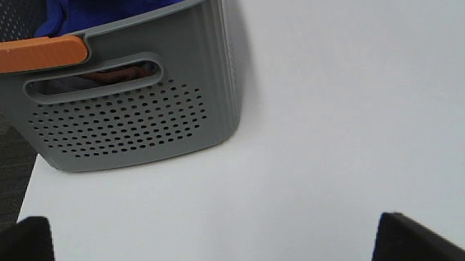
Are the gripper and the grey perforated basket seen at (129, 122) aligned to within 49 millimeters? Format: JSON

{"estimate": false}

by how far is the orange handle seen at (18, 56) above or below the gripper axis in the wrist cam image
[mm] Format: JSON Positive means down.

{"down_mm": -19}

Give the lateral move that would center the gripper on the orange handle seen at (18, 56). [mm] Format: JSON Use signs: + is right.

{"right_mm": -145}

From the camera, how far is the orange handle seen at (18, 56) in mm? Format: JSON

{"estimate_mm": 312}

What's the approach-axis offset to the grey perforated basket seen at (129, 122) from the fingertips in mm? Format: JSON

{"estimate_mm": 277}

